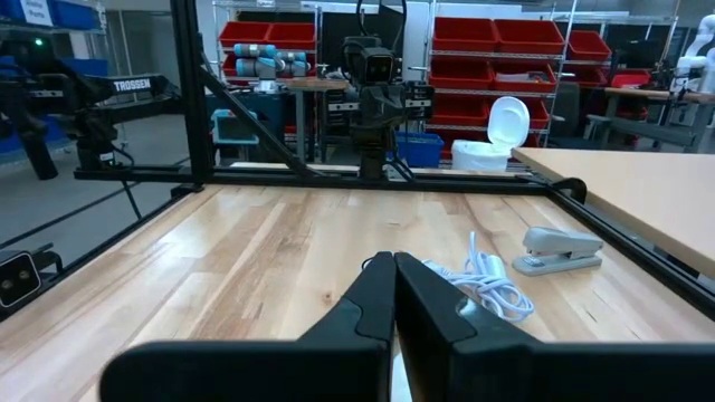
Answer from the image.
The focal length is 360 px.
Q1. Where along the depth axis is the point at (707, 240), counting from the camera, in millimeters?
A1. 507 mm

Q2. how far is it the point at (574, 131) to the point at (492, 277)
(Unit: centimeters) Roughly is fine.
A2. 356 cm

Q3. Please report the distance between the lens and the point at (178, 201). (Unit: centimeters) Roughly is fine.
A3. 65 cm

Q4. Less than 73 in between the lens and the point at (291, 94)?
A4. No

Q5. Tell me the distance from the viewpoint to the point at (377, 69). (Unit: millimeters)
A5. 570 mm

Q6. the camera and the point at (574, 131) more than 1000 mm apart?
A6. Yes

